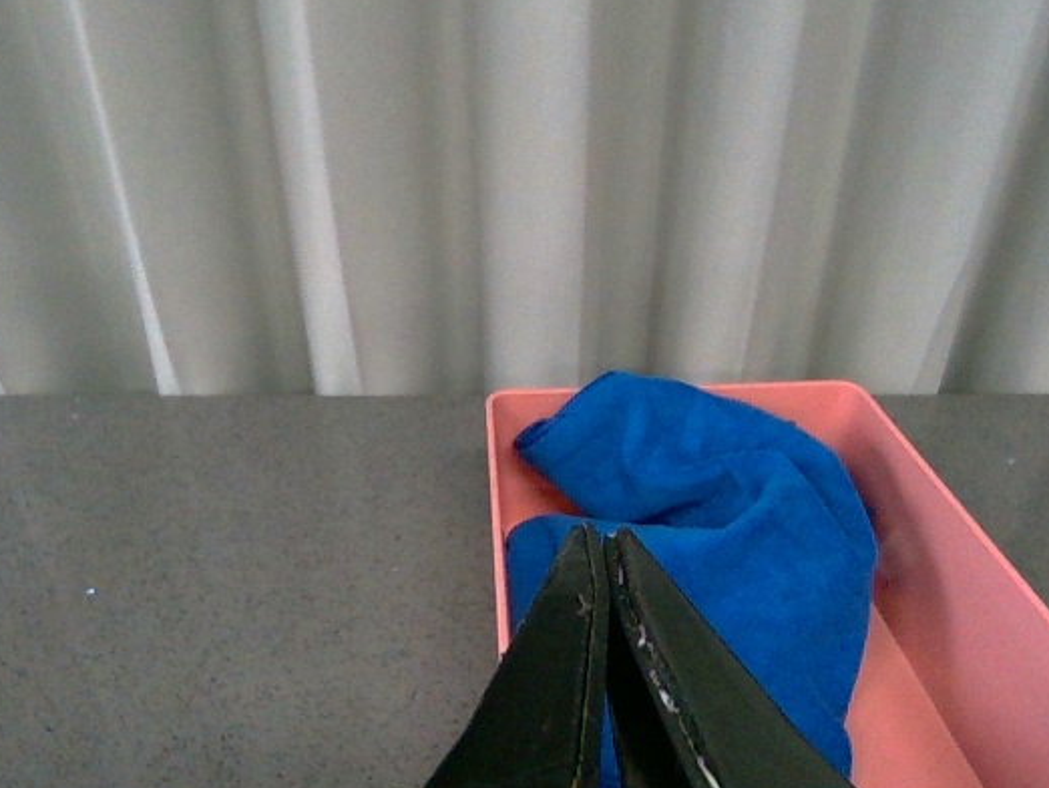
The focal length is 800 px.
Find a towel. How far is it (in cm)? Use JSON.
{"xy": [746, 507], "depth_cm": 44.5}
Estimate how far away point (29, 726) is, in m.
0.411
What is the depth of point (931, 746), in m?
0.402
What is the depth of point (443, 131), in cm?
61.5
